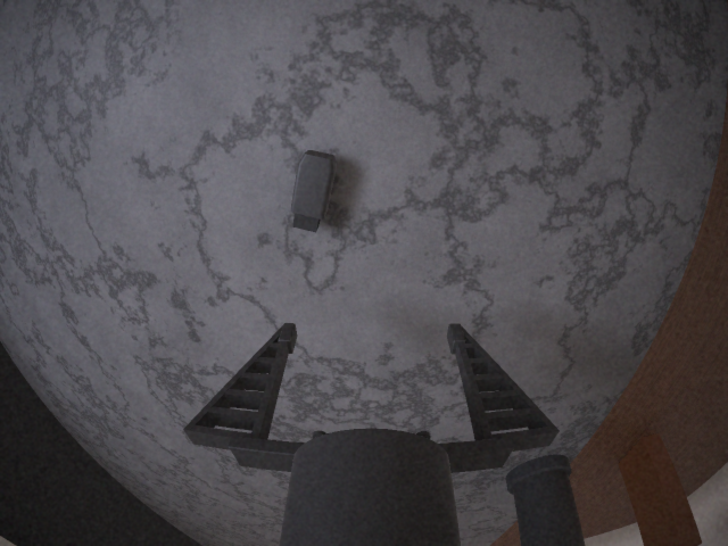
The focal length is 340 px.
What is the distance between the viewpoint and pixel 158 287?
247mm

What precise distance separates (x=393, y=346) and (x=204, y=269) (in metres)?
0.154

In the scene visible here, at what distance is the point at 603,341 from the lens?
0.782 ft

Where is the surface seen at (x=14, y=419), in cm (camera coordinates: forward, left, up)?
(37.0, 69.8, -29.2)

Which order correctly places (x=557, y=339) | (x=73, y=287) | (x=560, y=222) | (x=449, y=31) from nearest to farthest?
(x=449, y=31) < (x=560, y=222) < (x=557, y=339) < (x=73, y=287)

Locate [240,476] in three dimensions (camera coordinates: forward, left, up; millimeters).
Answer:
(426, 186, -306)

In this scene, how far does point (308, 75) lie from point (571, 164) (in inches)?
6.33

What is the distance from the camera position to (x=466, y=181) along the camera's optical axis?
0.185 meters

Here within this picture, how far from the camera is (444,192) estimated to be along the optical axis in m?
0.190

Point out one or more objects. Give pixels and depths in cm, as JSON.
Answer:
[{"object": "plug", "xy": [313, 189], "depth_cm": 18.0}]

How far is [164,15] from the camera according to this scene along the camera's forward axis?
14.0 centimetres

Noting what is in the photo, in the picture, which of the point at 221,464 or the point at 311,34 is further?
the point at 221,464

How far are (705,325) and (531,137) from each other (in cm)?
172.0

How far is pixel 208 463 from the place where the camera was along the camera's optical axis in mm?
419

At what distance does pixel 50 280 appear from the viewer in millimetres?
262

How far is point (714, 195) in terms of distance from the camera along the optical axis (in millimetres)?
706

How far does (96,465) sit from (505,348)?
96.1 centimetres

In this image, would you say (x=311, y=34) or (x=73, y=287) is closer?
(x=311, y=34)
